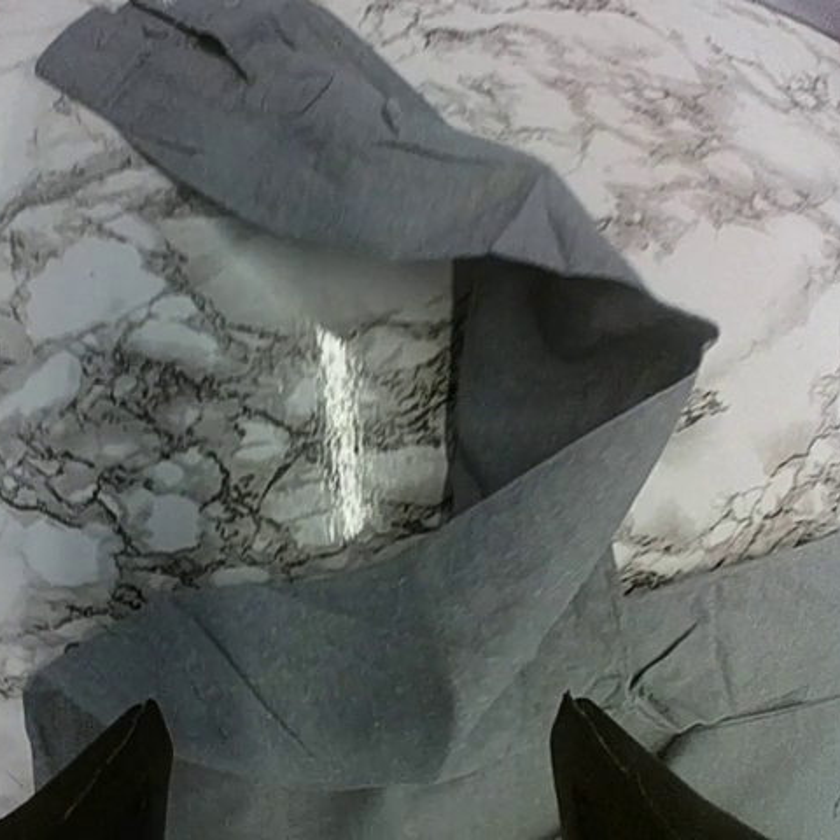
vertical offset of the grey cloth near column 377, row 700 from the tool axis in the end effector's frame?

4.9 cm down

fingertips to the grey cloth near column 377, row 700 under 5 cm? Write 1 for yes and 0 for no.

0

